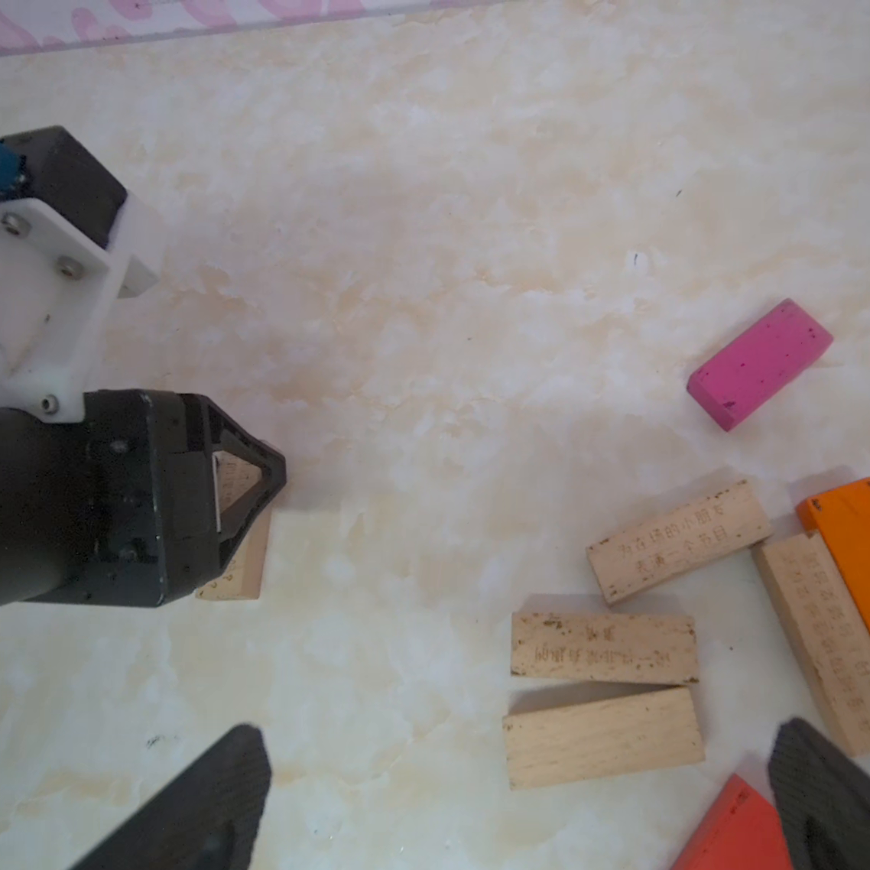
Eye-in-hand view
- Listing the plain block at pixel (605, 735) and the magenta block at pixel (758, 365) by position from left to right, someone accidentally reversed the order. Which ended up last, the plain block at pixel (605, 735) or the magenta block at pixel (758, 365)?
- The plain block.
- If the magenta block at pixel (758, 365) were moved slightly leftward in the frame, would it get farther from the plain block at pixel (605, 735) in the image?
- No.
